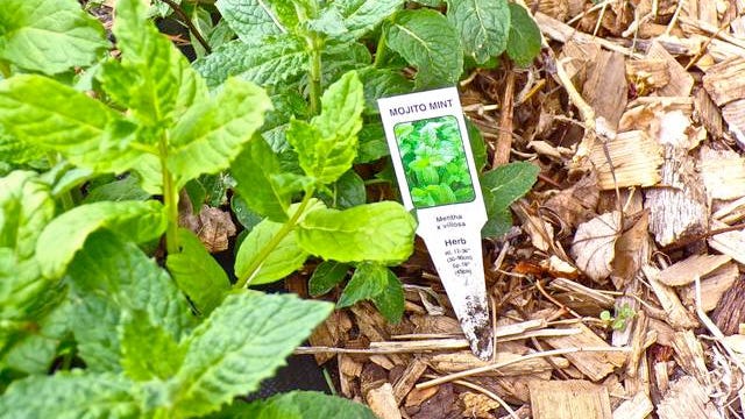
larger physical object the wood chip at (501, 357) or the plant tag stake = plant tag stake
the green mint leaf at (119, 295)_width (cm) = 3.7
gripper opening for the plant tag stake (cm) = 3.4
the wood chip at (501, 357) width, estimated (cm) = 1.3
